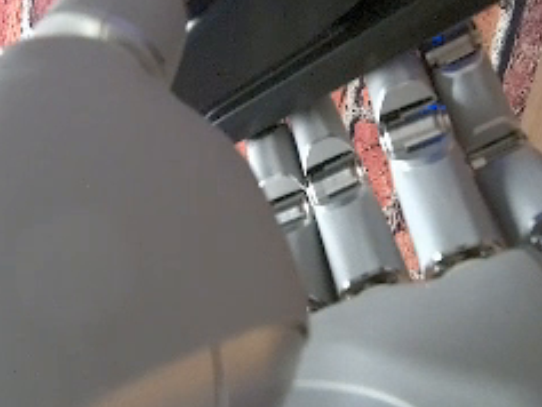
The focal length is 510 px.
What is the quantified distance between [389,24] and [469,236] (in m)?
0.044

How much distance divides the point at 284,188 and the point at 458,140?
0.144 feet

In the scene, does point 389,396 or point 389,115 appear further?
point 389,115

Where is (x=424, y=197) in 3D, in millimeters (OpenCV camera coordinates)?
(32, -1, 107)

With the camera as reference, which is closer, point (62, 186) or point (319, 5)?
point (62, 186)

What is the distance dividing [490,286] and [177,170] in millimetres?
44

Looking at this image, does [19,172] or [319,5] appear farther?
[319,5]

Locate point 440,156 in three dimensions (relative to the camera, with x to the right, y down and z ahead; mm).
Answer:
(37, -10, 109)

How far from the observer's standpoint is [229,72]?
123 millimetres

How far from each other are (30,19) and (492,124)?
62.1 centimetres

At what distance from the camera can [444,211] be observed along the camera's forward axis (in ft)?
0.341

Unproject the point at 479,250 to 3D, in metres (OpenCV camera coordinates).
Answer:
(0.041, 0.008, 0.099)

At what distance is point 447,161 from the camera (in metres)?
0.108

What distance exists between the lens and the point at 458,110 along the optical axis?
0.115m

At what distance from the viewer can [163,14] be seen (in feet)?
0.275

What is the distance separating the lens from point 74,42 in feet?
0.220

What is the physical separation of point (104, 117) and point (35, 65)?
1.1 cm

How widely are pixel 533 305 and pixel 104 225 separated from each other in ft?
0.175

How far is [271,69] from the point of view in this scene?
0.122m

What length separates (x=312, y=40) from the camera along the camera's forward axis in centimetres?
11.5

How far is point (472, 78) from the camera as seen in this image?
11.5 cm
